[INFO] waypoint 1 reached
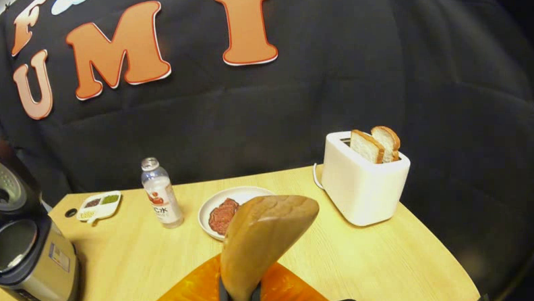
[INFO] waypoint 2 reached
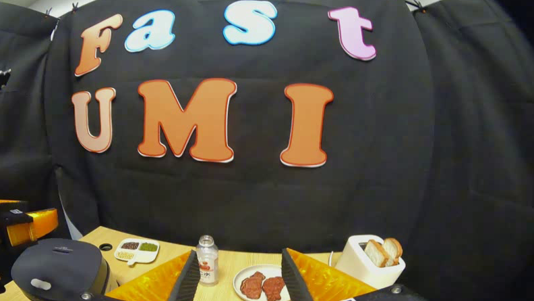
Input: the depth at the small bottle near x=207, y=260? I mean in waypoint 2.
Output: 478 millimeters.
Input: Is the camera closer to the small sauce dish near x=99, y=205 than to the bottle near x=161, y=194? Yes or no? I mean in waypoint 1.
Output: No.
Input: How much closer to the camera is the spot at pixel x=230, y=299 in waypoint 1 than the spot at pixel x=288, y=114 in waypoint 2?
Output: 592 millimeters.
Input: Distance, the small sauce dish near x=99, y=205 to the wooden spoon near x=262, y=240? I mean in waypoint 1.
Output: 684 millimeters.
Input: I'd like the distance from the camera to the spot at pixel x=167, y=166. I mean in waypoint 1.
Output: 656 millimeters.
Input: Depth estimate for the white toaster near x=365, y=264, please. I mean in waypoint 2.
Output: 429 millimeters.
